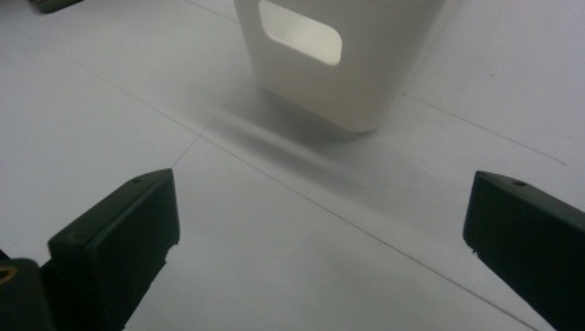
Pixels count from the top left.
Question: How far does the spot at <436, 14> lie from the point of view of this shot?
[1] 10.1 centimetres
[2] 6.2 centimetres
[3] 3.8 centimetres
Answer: [1]

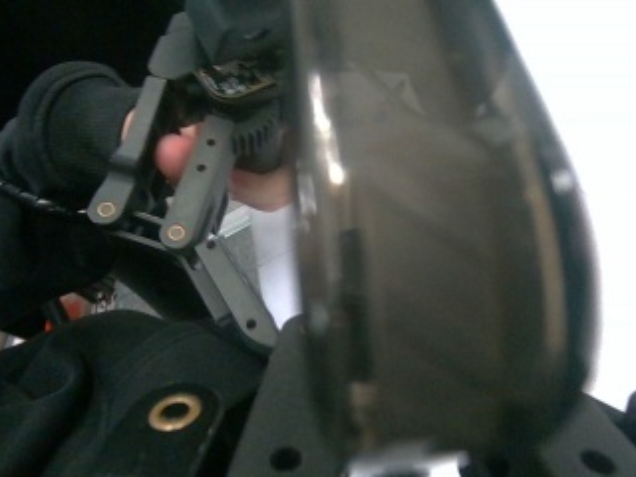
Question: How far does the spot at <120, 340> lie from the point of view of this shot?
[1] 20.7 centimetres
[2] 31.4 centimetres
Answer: [2]

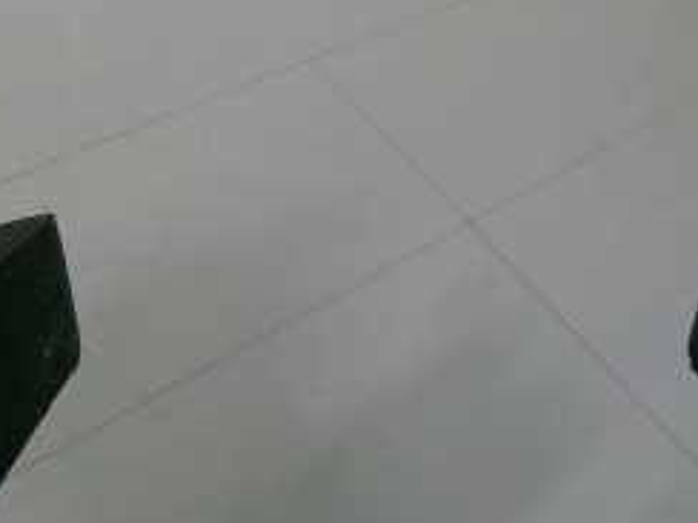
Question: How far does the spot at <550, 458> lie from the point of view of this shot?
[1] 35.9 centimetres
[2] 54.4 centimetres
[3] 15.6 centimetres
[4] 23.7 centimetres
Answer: [3]

